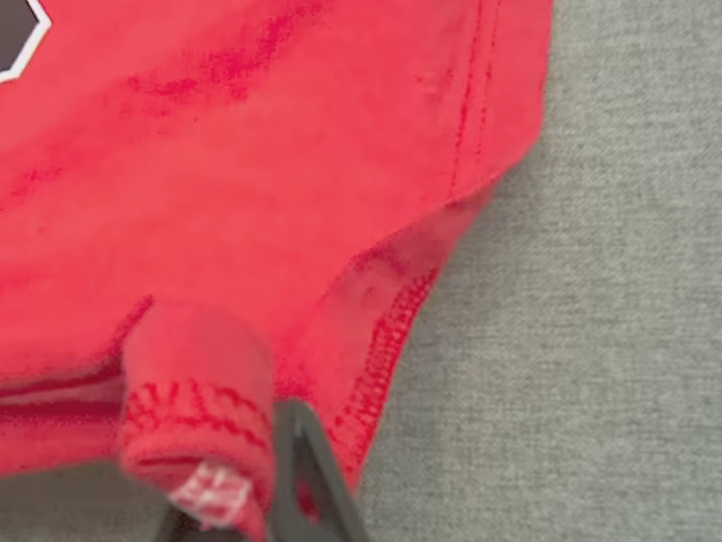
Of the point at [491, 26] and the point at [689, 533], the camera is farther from the point at [491, 26].
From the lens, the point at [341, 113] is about 18.7 centimeters away.
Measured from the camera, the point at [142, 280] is 16.4 centimeters away.
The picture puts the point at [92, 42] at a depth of 21.2 centimeters.
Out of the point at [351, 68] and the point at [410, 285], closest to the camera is the point at [410, 285].
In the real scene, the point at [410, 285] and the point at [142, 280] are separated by 5.6 centimeters, point to point.
